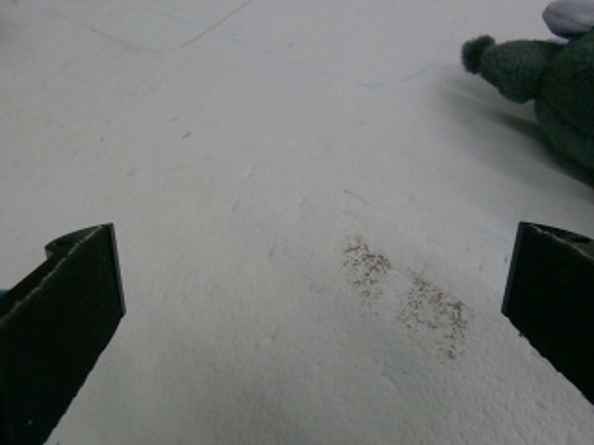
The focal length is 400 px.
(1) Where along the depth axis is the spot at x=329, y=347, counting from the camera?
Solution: 13.5cm
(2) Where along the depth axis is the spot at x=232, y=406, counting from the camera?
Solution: 12.5cm
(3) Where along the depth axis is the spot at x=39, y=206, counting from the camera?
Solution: 17.2cm
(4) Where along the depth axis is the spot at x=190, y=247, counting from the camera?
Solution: 15.8cm
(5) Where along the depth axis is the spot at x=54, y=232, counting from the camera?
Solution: 16.4cm
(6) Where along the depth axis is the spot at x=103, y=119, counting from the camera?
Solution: 20.4cm
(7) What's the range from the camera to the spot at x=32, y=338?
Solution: 5.8cm
